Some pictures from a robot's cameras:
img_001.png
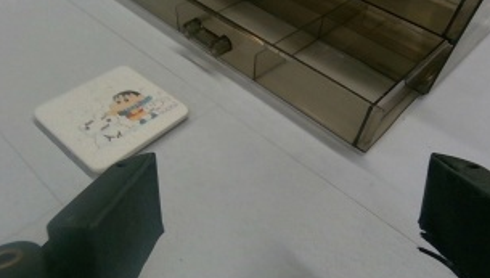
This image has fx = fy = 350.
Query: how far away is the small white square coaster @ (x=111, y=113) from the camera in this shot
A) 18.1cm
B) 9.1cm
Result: A
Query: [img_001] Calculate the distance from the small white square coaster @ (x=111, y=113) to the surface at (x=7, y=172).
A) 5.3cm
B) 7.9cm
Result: A
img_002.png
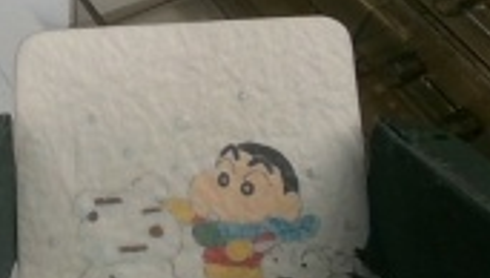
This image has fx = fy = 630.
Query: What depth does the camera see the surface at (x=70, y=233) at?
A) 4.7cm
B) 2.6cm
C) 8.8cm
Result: C
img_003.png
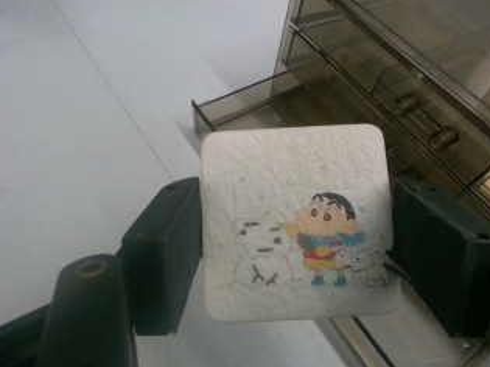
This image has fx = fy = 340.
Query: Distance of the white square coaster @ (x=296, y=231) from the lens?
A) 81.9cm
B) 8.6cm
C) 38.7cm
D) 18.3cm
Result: B
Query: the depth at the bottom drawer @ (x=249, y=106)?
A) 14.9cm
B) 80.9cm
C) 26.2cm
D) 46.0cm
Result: C
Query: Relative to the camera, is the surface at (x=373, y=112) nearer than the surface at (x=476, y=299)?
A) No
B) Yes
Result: A
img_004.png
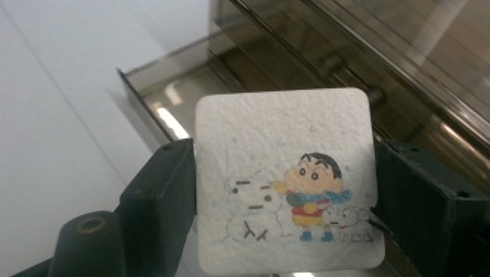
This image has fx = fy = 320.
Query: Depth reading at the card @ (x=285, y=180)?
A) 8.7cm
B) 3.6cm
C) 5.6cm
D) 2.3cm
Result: A
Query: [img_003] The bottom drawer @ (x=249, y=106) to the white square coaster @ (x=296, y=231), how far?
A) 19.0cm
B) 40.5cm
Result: A
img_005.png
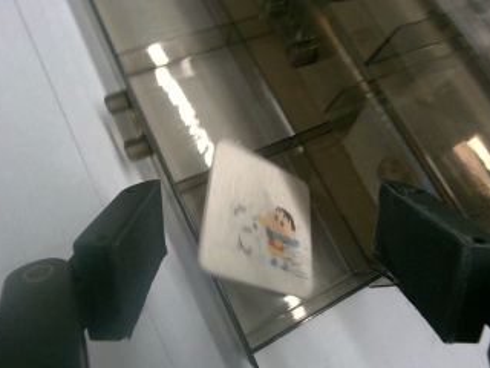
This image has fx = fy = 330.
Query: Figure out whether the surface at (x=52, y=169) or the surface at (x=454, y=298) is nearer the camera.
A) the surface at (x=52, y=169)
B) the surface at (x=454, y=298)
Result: B
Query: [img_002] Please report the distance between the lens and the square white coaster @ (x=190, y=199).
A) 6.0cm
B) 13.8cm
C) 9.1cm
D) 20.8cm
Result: C
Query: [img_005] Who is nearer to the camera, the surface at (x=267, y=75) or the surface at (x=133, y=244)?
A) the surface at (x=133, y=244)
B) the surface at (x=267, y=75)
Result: A
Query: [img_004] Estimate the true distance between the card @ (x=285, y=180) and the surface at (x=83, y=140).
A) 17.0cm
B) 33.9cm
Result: A
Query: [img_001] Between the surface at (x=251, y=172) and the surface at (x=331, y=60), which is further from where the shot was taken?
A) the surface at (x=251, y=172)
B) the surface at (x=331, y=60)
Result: B
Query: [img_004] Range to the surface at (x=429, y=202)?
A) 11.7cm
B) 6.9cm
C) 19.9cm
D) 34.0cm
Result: B
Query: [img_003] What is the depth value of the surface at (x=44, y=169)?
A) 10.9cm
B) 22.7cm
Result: B
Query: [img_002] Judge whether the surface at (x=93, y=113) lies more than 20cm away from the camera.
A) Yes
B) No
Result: B
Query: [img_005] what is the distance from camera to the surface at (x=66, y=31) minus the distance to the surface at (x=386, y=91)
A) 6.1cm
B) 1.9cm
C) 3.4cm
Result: A
